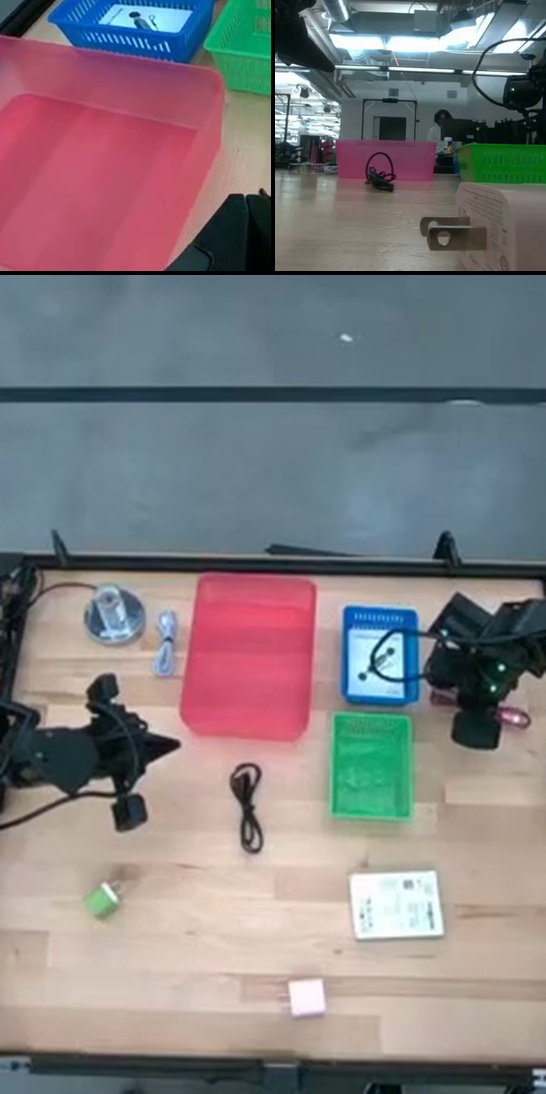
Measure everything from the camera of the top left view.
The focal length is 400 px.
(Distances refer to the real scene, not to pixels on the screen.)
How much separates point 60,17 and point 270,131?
25.0 cm

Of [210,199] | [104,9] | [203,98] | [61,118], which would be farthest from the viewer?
[104,9]

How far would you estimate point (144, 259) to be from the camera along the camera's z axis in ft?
0.90

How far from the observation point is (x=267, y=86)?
341 millimetres

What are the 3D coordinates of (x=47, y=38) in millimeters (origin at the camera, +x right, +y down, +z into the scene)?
(-104, -117, 506)

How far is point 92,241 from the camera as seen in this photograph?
307 millimetres

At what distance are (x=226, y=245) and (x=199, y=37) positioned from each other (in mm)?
380

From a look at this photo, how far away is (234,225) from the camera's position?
81 millimetres

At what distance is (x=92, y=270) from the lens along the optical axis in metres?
0.29

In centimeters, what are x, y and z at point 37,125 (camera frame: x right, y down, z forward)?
(-9.4, -0.9, 40.8)

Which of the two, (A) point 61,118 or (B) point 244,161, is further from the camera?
(A) point 61,118

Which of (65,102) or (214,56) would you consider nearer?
(214,56)

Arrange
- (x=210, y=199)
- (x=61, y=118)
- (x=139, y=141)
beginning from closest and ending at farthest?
(x=210, y=199)
(x=139, y=141)
(x=61, y=118)

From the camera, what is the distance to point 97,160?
14.17 inches

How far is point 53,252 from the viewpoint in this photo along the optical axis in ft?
1.02

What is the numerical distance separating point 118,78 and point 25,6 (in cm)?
22.5

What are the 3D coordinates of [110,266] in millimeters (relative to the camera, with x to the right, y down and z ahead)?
(-17, 95, 290)

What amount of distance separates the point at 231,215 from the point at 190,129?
0.898ft

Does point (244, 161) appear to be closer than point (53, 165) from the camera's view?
Yes

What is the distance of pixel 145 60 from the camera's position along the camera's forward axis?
1.128 ft

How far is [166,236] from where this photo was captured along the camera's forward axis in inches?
10.59

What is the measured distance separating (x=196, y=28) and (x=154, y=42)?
0.05 m

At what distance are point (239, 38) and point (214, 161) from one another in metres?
0.14
